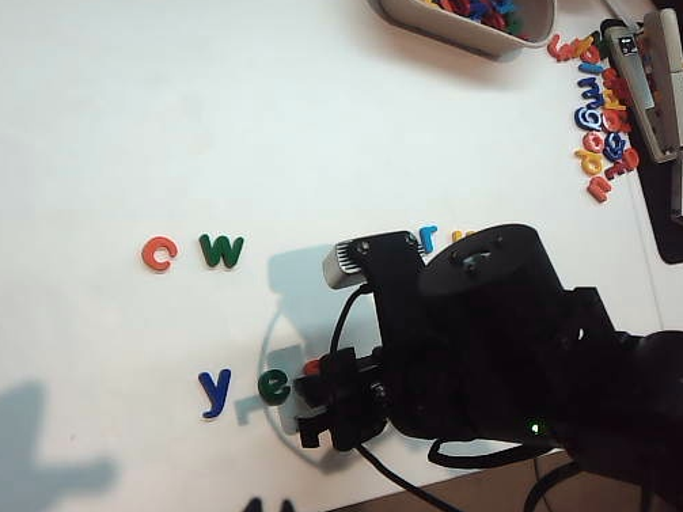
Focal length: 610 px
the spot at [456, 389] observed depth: 331 mm
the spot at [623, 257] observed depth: 649 mm
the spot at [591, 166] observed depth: 655 mm
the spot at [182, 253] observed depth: 448 mm
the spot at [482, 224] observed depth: 577 mm
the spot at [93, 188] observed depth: 431 mm
